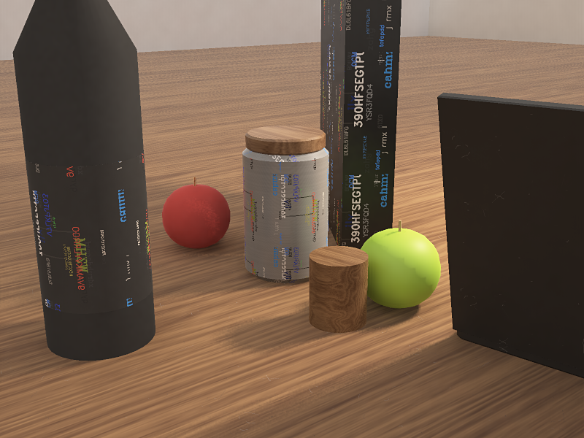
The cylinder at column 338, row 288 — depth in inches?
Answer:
~23.3 in
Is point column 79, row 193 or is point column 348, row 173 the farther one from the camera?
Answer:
point column 348, row 173
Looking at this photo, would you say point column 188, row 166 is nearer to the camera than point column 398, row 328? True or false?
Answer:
false
